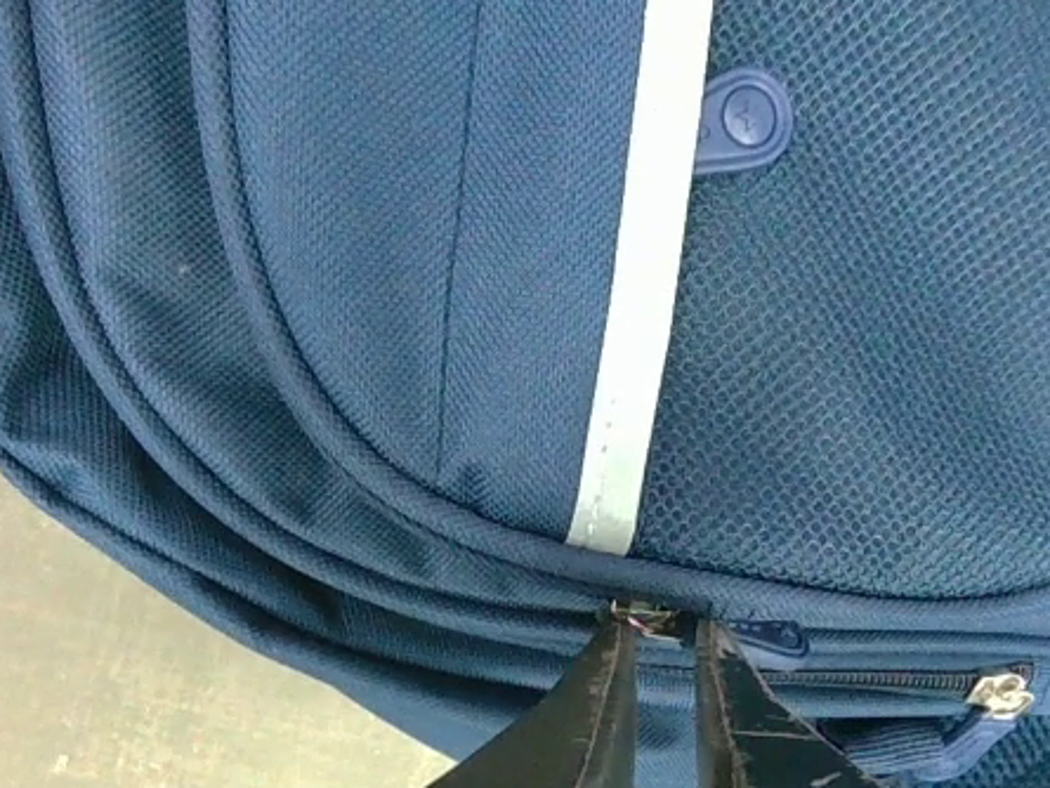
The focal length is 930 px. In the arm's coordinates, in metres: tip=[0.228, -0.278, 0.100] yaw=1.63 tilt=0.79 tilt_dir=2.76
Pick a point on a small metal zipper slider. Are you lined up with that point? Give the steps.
Small metal zipper slider: at (1003, 694)
Spot straight below the gripper: (660, 643)
Error right in the image ≈ 0.080 m
Error up in the image ≈ -0.024 m
Image right, in the arm's axes = (cos(yaw), sin(yaw)) = (cos(1.63), sin(1.63)) = (-0.059, 0.998)
Image up, in the arm's axes = (-sin(yaw), cos(yaw)) = (-0.998, -0.059)
Move = error right · image right + error up · image up = 0.080 · (-0.059, 0.998) + (-0.024) · (-0.998, -0.059) = (0.019, 0.081) m
Target = tip + move = (0.228, -0.278) + (0.019, 0.081) = (0.247, -0.197) m
Length of the move = √(0.019² + 0.081²) = 0.083 m
Lined up (within 0.02 m)? 0.083 ≥ 0.02, so no
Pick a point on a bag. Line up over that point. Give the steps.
Bag: at (326, 277)
Spot straight below the gripper: (660, 643)
Error right in the image ≈ -0.048 m
Error up in the image ≈ 0.057 m
Image right, in the arm's axes = (cos(yaw), sin(yaw)) = (cos(1.63), sin(1.63)) = (-0.059, 0.998)
Image up, in the arm's axes = (-sin(yaw), cos(yaw)) = (-0.998, -0.059)
Move = error right · image right + error up · image up = -0.048 · (-0.059, 0.998) + 0.057 · (-0.998, -0.059) = (-0.054, -0.051) m
Target = tip + move = (0.228, -0.278) + (-0.054, -0.051) = (0.174, -0.329) m
Length of the move = √((-0.054)² + (-0.051)²) = 0.074 m
Lined up already (within 0.02 m)? 0.074 ≥ 0.02, so no
